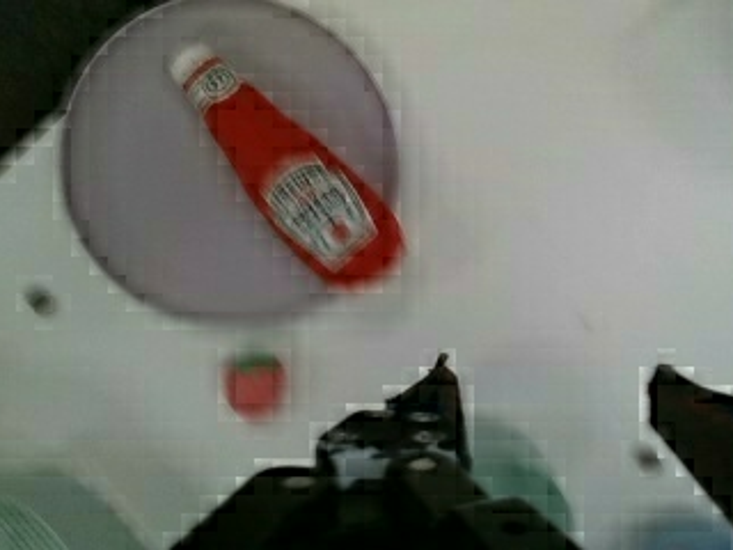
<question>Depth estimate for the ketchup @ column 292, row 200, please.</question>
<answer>48.3 cm.</answer>
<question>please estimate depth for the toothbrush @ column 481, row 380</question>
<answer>Not in frame.</answer>
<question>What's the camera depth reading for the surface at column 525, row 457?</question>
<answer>51.8 cm.</answer>
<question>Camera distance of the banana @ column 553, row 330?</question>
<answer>No banana in this image.</answer>
